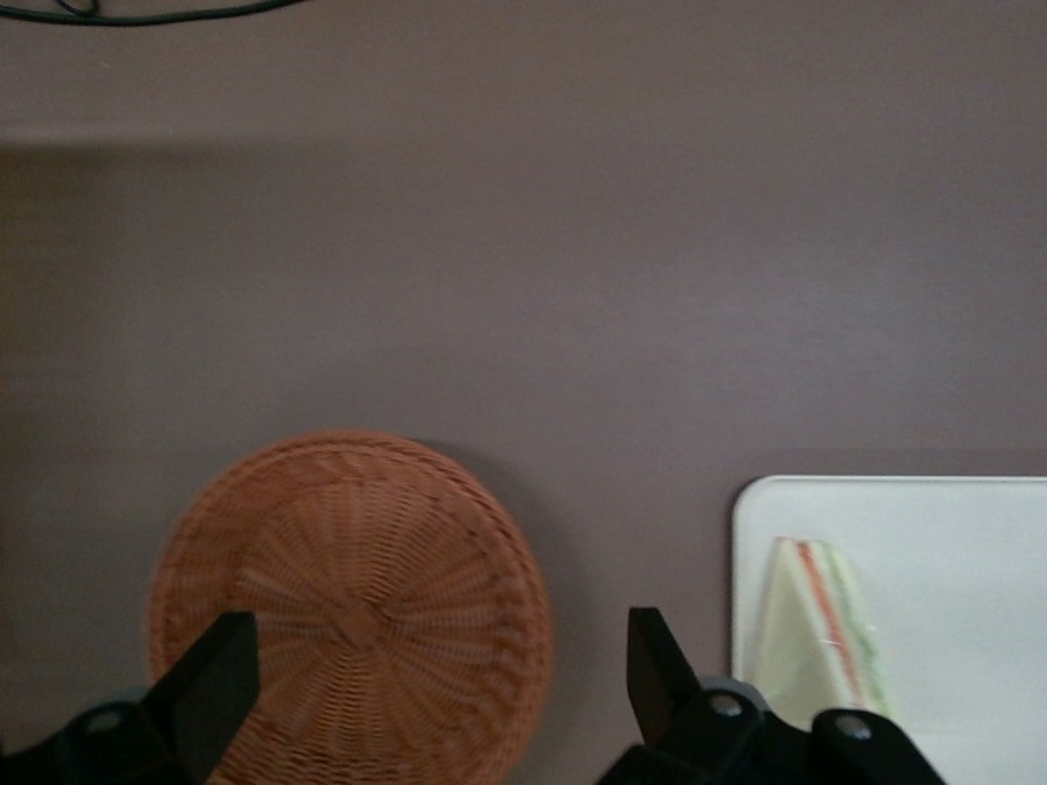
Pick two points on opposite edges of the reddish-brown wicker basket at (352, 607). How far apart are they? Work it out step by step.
Actual span ≈ 28.8 cm
Edge pixels: (148, 607), (548, 607)
Span in the image = 548 − 148 = 400 px
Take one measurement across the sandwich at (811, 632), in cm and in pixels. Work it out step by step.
Actual span ≈ 8.1 cm
Edge pixels: (755, 645), (863, 621)
Span in the image = √((863 − 755)² + (645 − 621)²) = 111 px
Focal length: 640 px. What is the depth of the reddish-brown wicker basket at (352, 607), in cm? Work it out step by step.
Distance = focal length × actual span ÷ span in the image = 640 × 28.8 ÷ 400 = 46.1 cm
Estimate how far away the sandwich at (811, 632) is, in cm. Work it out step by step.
Distance = focal length × actual span ÷ span in the image = 640 × 8.1 ÷ 111 = 46.7 cm
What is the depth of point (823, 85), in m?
0.491
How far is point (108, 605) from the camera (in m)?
0.509
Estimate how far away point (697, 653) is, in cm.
48.4
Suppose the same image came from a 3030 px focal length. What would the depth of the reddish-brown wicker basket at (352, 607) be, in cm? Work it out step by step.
Distance = focal length × actual span ÷ span in the image = 3030 × 28.8 ÷ 400 = 218.2 cm
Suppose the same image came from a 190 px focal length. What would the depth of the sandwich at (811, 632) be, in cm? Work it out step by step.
Distance = focal length × actual span ÷ span in the image = 190 × 8.1 ÷ 111 = 13.9 cm
